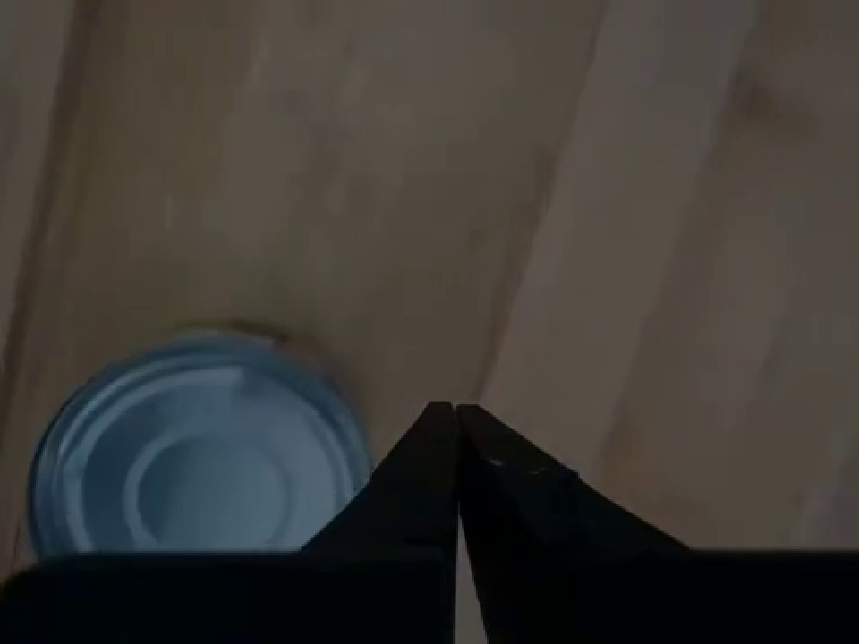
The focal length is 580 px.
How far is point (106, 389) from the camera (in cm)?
15.7
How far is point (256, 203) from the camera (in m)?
0.16
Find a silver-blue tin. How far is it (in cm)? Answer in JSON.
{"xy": [197, 453], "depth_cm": 16.4}
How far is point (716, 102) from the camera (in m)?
0.17
